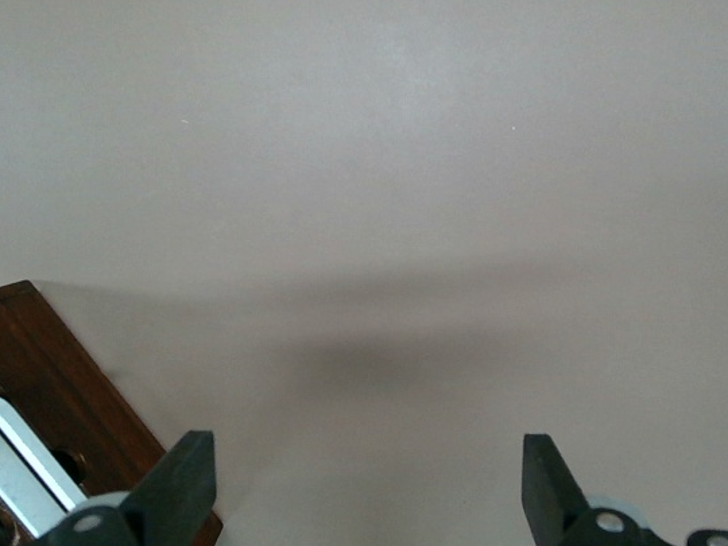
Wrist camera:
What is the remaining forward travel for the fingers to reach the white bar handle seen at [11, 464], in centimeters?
Approximately 22.6 centimeters.
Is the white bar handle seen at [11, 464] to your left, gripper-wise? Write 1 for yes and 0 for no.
1
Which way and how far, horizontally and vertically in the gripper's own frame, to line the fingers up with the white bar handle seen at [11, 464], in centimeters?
Left by 29.7 centimeters, down by 15.8 centimeters.
